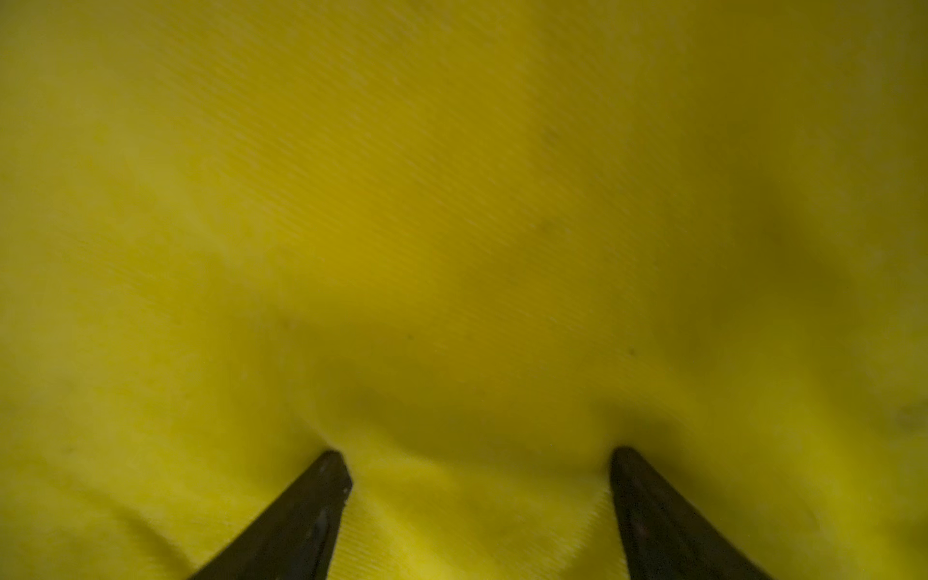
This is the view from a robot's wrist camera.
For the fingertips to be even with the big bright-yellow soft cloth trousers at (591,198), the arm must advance 0.6 in.
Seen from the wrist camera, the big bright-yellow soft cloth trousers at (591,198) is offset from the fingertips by 1.2 in right.
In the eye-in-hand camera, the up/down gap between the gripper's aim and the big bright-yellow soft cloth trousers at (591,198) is 2.8 in up.
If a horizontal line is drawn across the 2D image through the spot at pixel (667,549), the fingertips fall above it.
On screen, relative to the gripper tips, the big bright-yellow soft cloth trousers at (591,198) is higher.
